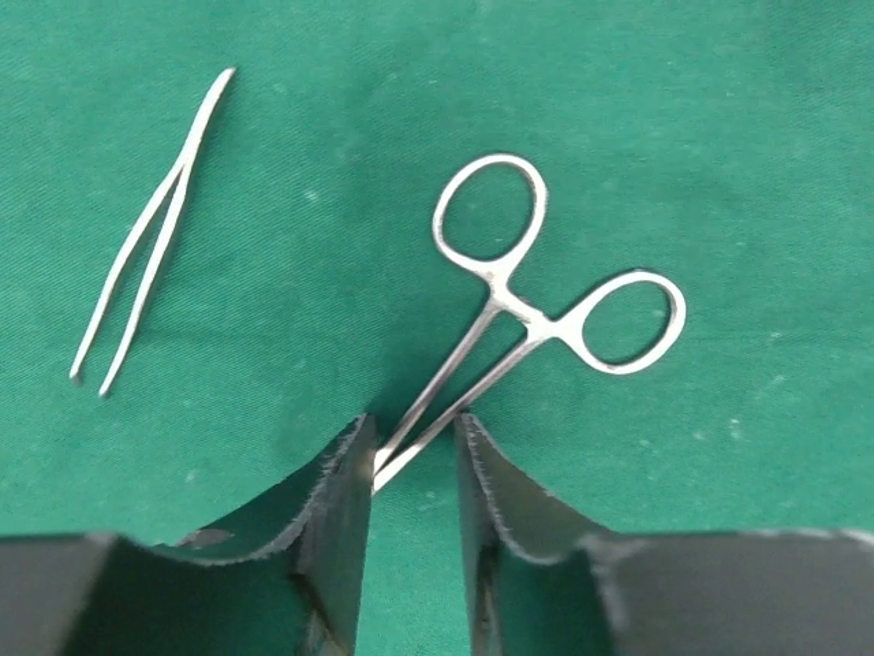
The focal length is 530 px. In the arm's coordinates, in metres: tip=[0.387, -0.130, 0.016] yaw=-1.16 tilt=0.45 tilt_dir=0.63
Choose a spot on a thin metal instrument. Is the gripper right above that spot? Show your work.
Thin metal instrument: at (541, 328)
Spot straight below the gripper: (416, 419)
Offset right in the image ≈ 0.032 m
Offset up in the image ≈ 0.029 m
Image right, in the arm's axes = (cos(yaw), sin(yaw)) = (cos(-1.16), sin(-1.16)) = (0.399, -0.917)
Image up, in the arm's axes = (-sin(yaw), cos(yaw)) = (0.917, 0.399)
Move = offset right * image right + offset up * image up = 0.032 * (0.399, -0.917) + 0.029 * (0.917, 0.399) = (0.039, -0.018) m
Goal = tip + move = (0.387, -0.130) + (0.039, -0.018) = (0.426, -0.148) m
Length of the move = sqrt(0.039^2 + (-0.018)^2) = 0.043 m
Lined up (within 0.02 m)? 0.043 >= 0.02, so no
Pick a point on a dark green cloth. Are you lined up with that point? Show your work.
Dark green cloth: at (697, 133)
Spot straight below the gripper: (416, 419)
Offset right in the image ≈ 0.062 m
Offset up in the image ≈ 0.075 m
Image right, in the arm's axes = (cos(yaw), sin(yaw)) = (cos(-1.16), sin(-1.16)) = (0.399, -0.917)
Image up, in the arm's axes = (-sin(yaw), cos(yaw)) = (0.917, 0.399)
Move = offset right * image right + offset up * image up = 0.062 * (0.399, -0.917) + 0.075 * (0.917, 0.399) = (0.094, -0.027) m
Goal = tip + move = (0.387, -0.130) + (0.094, -0.027) = (0.481, -0.157) m
Length of the move = sqrt(0.094^2 + (-0.027)^2) = 0.098 m
Lined up (within 0.02 m)? 0.098 >= 0.02, so no
